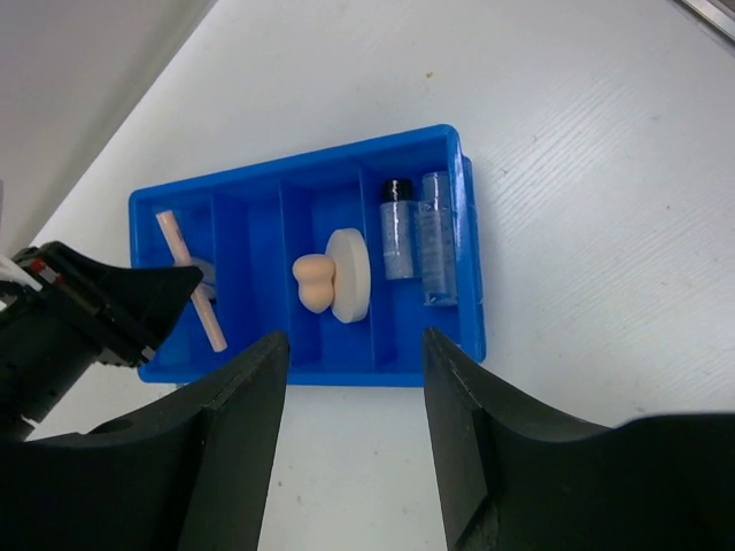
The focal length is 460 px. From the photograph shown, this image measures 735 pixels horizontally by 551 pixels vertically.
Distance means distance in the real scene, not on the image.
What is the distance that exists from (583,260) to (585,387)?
4.20 inches

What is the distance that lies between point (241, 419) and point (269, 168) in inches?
13.09

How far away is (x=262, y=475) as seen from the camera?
0.366ft

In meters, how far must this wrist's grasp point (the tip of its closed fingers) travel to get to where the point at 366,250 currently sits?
0.243

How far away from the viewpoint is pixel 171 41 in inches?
21.94

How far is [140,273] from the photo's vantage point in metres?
0.333

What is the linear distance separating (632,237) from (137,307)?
1.271ft

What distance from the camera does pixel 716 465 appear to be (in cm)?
3.1

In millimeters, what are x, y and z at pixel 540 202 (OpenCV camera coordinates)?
(148, -66, 392)

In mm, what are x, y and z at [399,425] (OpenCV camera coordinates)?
(28, 142, 438)

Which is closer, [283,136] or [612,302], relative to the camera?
[612,302]

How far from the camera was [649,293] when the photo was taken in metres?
0.360

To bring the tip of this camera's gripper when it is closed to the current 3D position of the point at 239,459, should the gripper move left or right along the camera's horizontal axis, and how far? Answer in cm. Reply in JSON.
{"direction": "left", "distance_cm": 2.1}

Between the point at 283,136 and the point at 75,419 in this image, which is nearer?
the point at 283,136

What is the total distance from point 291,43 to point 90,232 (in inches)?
14.67

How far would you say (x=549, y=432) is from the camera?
6.6 centimetres

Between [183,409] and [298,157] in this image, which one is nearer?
[183,409]

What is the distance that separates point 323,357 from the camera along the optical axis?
0.461 m

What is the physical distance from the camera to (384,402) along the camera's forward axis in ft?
1.460

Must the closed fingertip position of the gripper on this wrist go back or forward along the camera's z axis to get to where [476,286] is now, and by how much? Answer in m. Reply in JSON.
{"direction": "forward", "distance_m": 0.197}

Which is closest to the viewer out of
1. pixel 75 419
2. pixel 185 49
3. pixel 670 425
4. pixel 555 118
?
pixel 670 425

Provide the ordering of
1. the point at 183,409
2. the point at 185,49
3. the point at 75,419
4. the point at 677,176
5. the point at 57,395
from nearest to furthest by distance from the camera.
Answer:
the point at 183,409 → the point at 57,395 → the point at 677,176 → the point at 185,49 → the point at 75,419

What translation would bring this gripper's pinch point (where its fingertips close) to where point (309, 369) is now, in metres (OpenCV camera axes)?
(-0.049, 0.062, 0.258)

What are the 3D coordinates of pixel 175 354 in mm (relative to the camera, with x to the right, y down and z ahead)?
(-214, 83, 496)

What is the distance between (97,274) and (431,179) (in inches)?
10.53

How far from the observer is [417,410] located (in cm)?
43.2

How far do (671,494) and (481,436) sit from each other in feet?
0.131
